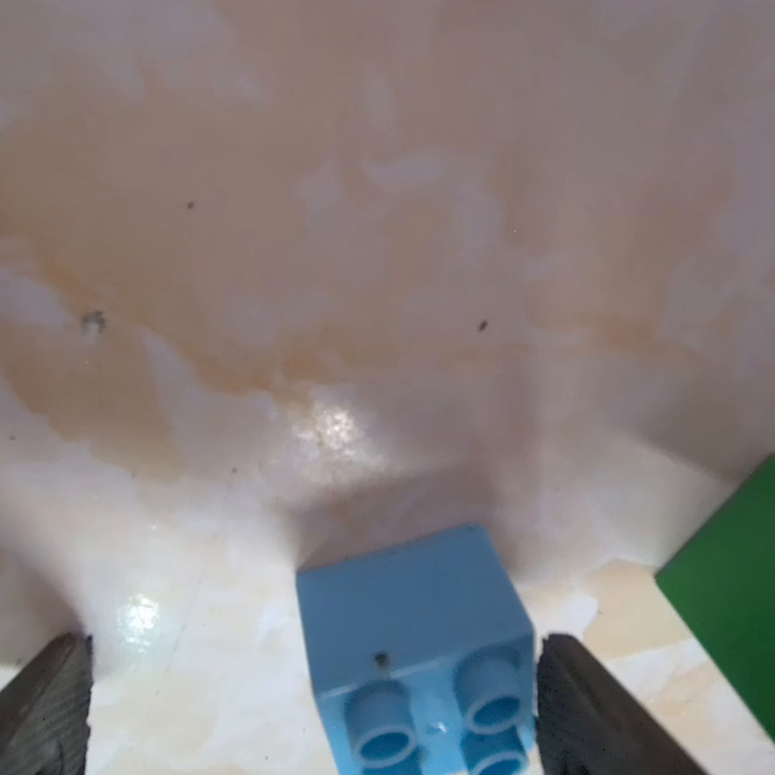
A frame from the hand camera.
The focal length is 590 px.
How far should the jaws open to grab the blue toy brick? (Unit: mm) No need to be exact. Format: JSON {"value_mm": 30}
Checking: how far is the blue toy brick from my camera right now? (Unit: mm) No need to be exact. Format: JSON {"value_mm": 84}
